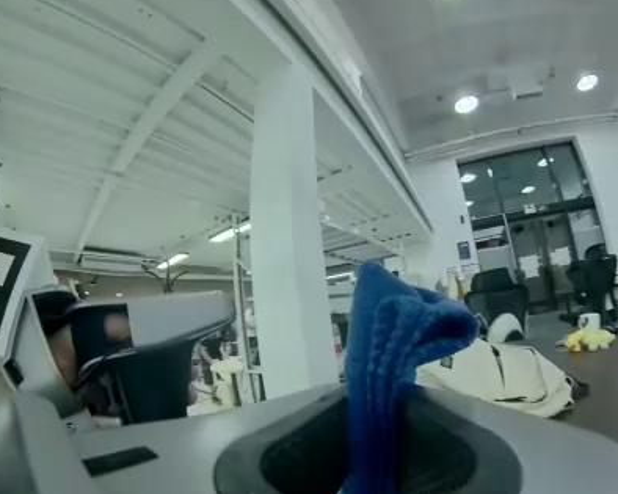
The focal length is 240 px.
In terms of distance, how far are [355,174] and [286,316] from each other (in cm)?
218.3

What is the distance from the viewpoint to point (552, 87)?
3083 mm

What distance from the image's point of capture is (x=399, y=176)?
3018 millimetres

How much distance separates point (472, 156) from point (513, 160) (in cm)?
116.5

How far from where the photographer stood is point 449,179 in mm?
5399

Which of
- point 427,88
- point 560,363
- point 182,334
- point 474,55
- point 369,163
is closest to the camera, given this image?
point 182,334

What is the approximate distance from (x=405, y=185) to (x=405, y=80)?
3306mm

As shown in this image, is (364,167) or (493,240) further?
(493,240)

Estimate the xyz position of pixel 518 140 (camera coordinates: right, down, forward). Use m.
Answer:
(5.152, -2.962, 4.277)

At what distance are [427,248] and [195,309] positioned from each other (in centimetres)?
619.5

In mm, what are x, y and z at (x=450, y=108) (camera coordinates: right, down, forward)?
(3528, -3815, 5058)

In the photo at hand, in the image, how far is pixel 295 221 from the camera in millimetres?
974

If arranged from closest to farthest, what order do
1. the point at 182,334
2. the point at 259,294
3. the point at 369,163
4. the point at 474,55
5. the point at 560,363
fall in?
1. the point at 182,334
2. the point at 560,363
3. the point at 259,294
4. the point at 369,163
5. the point at 474,55

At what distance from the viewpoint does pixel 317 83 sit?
4.751ft

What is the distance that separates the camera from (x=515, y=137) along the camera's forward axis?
4331 millimetres

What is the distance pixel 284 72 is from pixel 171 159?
66.19 inches

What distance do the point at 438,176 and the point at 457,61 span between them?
9.509 ft

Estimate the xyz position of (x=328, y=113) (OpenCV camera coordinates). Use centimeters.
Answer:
(10.4, -96.5, 161.1)

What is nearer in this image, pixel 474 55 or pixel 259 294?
pixel 259 294

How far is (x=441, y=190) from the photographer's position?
5489 mm

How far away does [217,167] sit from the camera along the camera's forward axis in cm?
255.0

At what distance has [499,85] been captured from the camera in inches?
142.93

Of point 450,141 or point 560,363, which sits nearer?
point 560,363
